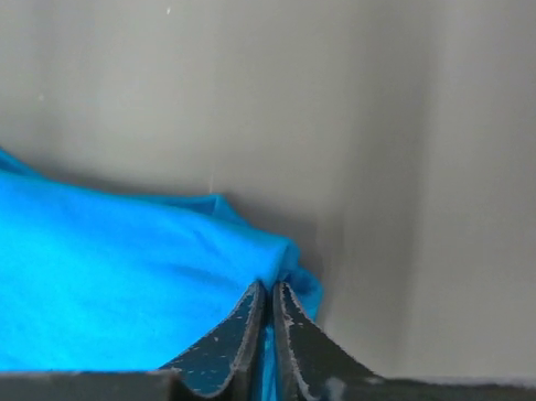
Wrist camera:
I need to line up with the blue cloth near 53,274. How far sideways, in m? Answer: left by 0.099
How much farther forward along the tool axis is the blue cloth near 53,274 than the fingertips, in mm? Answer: 31
